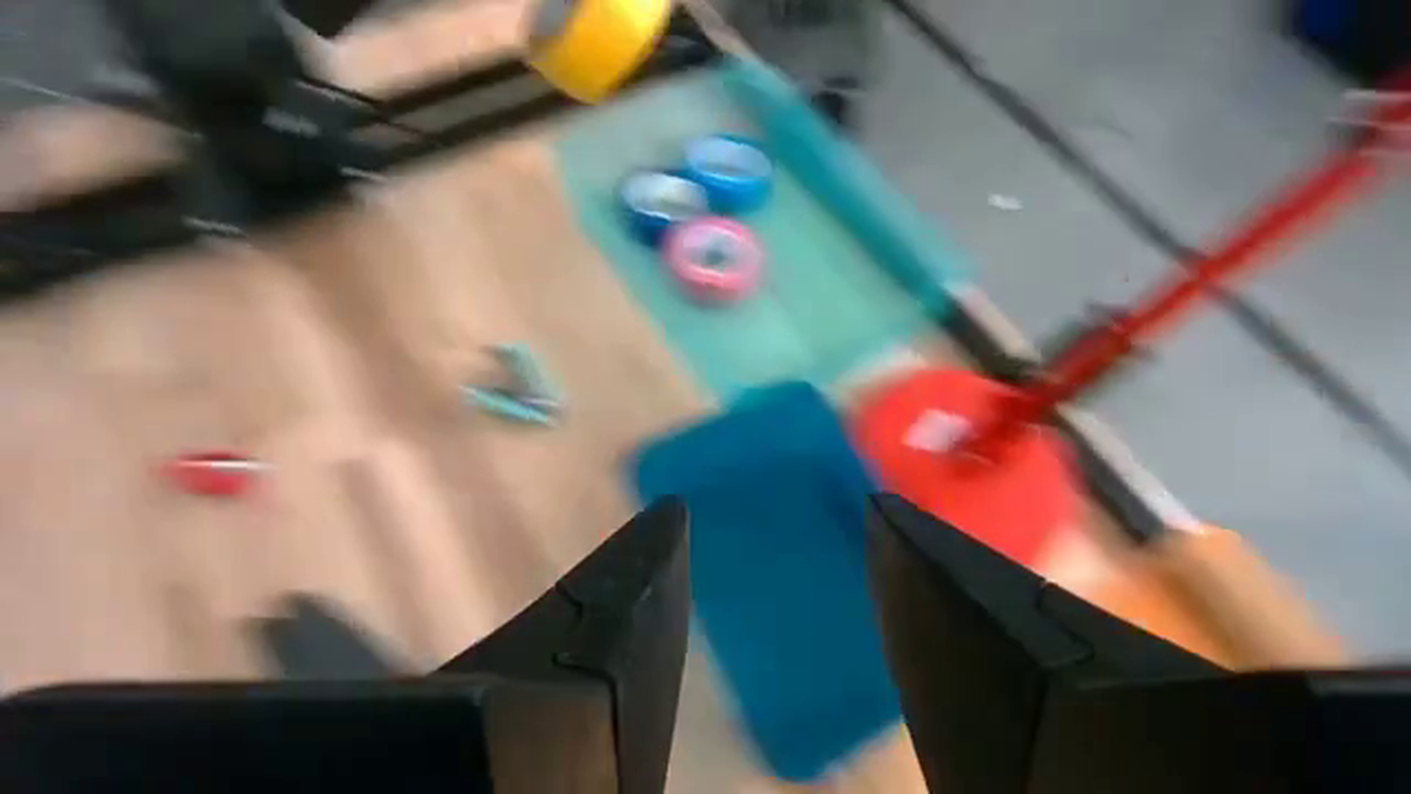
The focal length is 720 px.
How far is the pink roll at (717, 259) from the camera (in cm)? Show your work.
Actual size ≈ 7.0 cm
Edge pixels: (664, 259), (761, 259)
Apparent size = 761 − 664 = 97 px
Depth = focal length × actual size ÷ apparent size = 720 × 7.0 ÷ 97 = 52.0 cm
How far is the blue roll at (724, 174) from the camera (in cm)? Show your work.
Actual size ≈ 7.1 cm
Edge pixels: (684, 174), (772, 174)
Apparent size = 772 − 684 = 88 px
Depth = focal length × actual size ÷ apparent size = 720 × 7.1 ÷ 88 = 58.1 cm
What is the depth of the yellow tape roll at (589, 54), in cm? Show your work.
Actual size ≈ 4.3 cm
Edge pixels: (530, 51), (649, 51)
Apparent size = 649 − 530 = 119 px
Depth = focal length × actual size ÷ apparent size = 720 × 4.3 ÷ 119 = 26.0 cm
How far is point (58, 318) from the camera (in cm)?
47.9
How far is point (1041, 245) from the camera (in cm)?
171.3
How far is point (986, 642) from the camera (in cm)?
6.8
